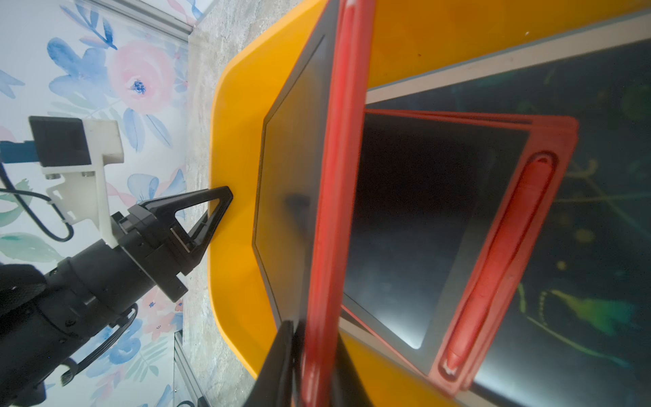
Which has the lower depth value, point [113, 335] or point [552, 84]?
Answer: point [552, 84]
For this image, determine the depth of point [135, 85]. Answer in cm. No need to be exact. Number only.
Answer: 54
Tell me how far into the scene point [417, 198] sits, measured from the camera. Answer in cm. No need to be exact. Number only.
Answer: 14
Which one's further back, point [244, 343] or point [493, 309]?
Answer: point [244, 343]
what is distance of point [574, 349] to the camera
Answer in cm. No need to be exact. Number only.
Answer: 10
